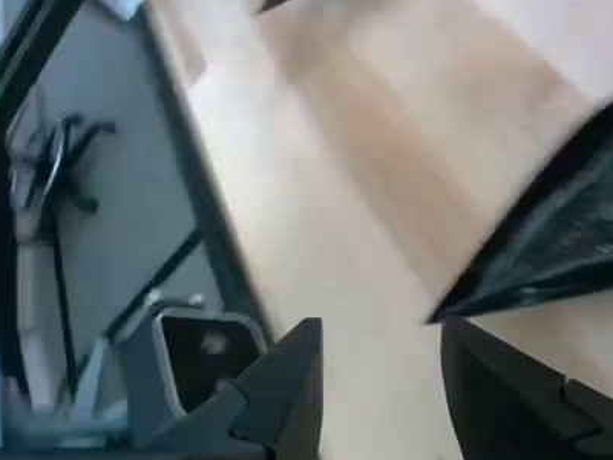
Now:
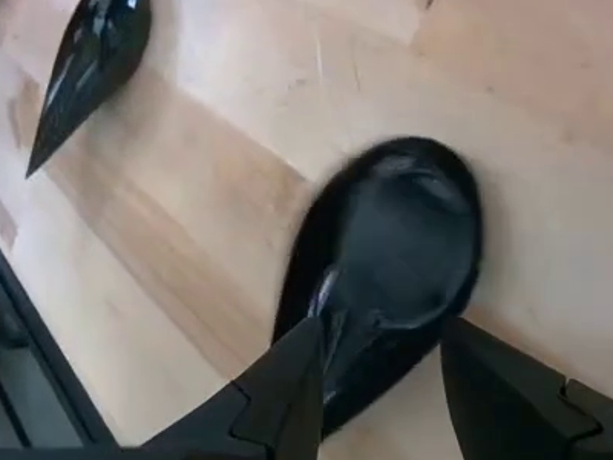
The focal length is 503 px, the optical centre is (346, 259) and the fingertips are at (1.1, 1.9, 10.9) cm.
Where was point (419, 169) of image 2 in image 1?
out of view
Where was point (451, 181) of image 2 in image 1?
out of view
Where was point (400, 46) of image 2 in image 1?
out of view
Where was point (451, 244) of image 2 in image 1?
out of view
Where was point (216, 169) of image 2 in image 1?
[465, 58]
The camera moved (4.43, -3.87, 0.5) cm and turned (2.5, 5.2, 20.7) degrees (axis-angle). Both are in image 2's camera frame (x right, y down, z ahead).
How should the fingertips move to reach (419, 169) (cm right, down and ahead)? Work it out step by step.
Same point in image 1: out of view, so can't triangulate
Depth by eye ≈ 11.9 cm
Right of the camera = (x − centre x) × depth ÷ focal length = (419 − 346) × 11.9 ÷ 503 = 1.7 cm
Down from the camera = (y − centre y) × depth ÷ focal length = (169 − 259) × 11.9 ÷ 503 = -2.1 cm
From the fingertips = (right, down, depth) − fingertips = (1.7, -2.1, 11.9) − (1.1, 1.9, 10.9) = (0.6, -4.0, 1.0) cm
Is that point where the fingertips would close? no
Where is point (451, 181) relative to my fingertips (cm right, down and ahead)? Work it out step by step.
Same point in image 1: out of view, so can't triangulate
Depth by eye ≈ 11.4 cm
Right of the camera = (x − centre x) × depth ÷ focal length = (451 − 346) × 11.4 ÷ 503 = 2.4 cm
Down from the camera = (y − centre y) × depth ÷ focal length = (181 − 259) × 11.4 ÷ 503 = -1.8 cm
From the fingertips = (right, down, depth) − fingertips = (2.4, -1.8, 11.4) − (1.1, 1.9, 10.9) = (1.3, -3.7, 0.5) cm
Is that point where the fingertips would close? no
